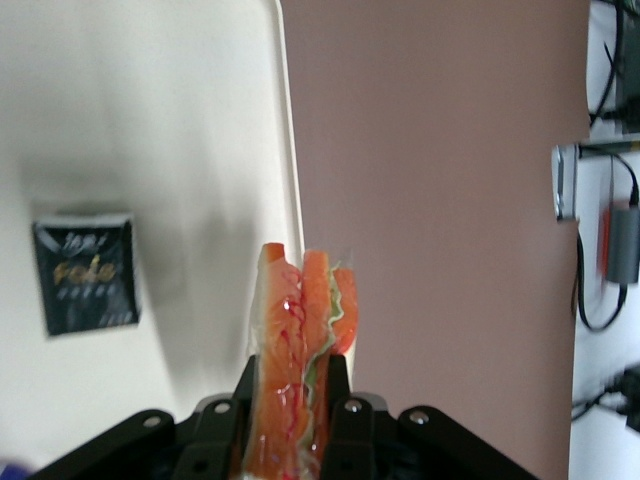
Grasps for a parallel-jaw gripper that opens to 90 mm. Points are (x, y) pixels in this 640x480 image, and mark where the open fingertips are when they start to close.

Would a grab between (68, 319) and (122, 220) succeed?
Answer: No

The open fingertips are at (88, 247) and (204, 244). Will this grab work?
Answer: No

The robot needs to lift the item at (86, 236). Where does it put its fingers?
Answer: [[28, 275], [155, 264]]

